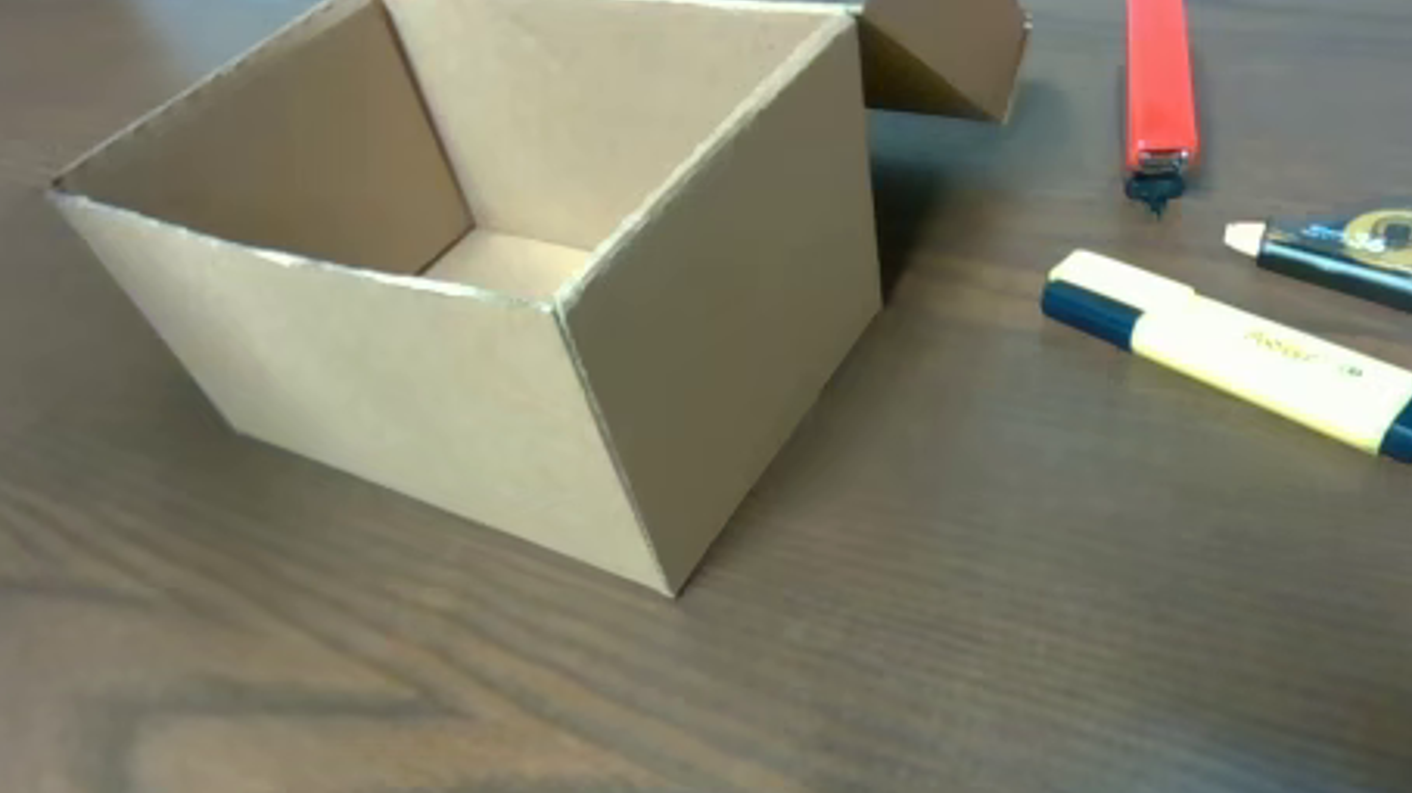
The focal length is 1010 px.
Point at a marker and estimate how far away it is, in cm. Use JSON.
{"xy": [1332, 390], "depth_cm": 26.9}
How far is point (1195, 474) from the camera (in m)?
0.28
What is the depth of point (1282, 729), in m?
0.23
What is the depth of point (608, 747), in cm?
25.1
